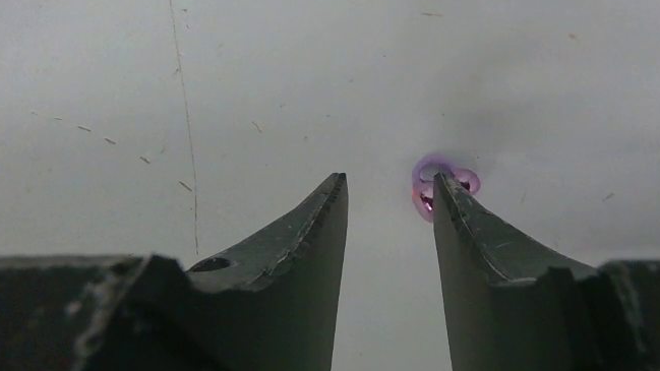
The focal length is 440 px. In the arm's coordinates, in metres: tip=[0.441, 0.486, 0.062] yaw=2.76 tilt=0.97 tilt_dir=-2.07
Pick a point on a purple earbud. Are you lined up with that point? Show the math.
Purple earbud: at (433, 161)
Spot straight below the gripper: (375, 178)
Error right in the picture ~ 0.025 m
Error up in the picture ~ 0.007 m
Picture right, in the arm's axes = (cos(yaw), sin(yaw)) = (cos(2.76), sin(2.76)) = (-0.928, 0.372)
Picture up, in the arm's axes = (-sin(yaw), cos(yaw)) = (-0.372, -0.928)
Move = error right * picture right + error up * picture up = 0.025 * (-0.928, 0.372) + 0.007 * (-0.372, -0.928) = (-0.026, 0.003) m
Target = tip + move = (0.441, 0.486) + (-0.026, 0.003) = (0.415, 0.489) m
Length of the move = sqrt((-0.026)**2 + 0.003**2) = 0.026 m
Lined up (within 0.02 m)? 0.026 >= 0.02, so no
